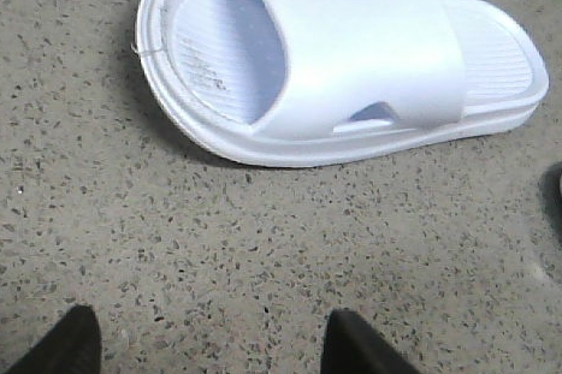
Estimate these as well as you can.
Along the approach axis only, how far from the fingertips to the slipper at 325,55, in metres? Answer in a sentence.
For the fingertips to be even with the slipper at 325,55, the arm must advance 0.119 metres.
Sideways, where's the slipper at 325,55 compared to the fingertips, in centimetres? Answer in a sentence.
Laterally, the slipper at 325,55 lies away from the gripper tips by 4.1 centimetres right.
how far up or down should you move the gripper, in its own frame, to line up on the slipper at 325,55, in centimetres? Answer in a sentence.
The up/down move of the end effector in its own frame that lines it up with the slipper at 325,55 is 3.9 centimetres up.
